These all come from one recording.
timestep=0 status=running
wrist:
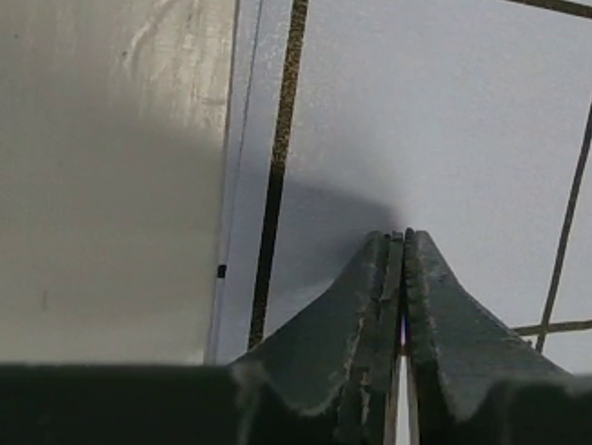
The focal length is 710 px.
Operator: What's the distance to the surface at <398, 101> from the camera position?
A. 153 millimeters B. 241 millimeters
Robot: A.
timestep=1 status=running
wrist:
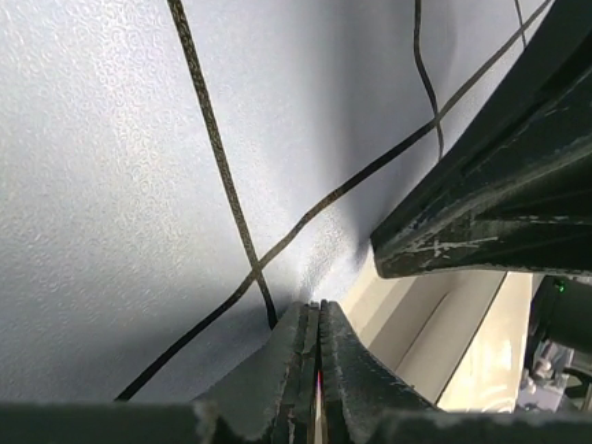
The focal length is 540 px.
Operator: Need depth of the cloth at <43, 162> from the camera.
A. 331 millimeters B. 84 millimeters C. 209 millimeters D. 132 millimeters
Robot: B.
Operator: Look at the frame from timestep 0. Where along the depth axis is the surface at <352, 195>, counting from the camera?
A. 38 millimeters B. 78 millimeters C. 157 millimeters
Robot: C.
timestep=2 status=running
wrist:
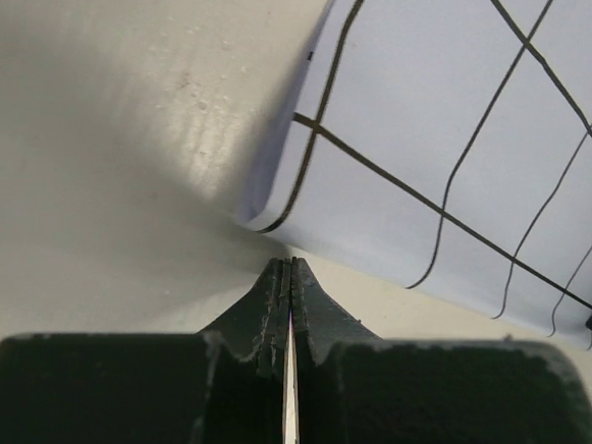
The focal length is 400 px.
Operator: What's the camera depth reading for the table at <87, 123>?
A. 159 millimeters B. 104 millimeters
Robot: B.
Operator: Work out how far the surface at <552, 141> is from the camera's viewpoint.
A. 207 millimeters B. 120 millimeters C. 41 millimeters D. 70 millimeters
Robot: A.
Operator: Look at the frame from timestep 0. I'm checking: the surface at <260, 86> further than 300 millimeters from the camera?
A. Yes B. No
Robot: B.
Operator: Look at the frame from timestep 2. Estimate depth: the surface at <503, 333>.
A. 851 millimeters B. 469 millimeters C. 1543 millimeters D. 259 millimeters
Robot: D.
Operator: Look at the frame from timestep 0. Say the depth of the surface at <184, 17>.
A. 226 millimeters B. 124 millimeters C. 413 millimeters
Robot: B.
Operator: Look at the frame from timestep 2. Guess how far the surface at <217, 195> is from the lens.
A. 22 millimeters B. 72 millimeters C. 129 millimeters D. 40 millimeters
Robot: C.
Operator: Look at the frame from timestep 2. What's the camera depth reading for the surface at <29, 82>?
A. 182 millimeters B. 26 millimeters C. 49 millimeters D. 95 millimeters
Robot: D.
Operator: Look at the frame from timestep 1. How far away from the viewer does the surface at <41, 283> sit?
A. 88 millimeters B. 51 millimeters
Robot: A.
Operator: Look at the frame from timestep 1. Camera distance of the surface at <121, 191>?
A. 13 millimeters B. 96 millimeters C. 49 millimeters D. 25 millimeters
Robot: B.
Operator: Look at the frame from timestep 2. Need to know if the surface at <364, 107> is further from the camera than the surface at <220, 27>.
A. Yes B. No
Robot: A.
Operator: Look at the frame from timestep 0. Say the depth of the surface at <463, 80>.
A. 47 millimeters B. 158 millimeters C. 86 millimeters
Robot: B.
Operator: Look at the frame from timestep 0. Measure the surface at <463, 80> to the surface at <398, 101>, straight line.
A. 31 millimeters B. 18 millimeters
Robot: B.
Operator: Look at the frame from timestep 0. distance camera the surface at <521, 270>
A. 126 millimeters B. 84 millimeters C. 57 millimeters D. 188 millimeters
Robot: D.
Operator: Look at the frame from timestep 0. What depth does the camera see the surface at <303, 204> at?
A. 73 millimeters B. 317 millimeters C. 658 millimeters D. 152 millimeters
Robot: D.
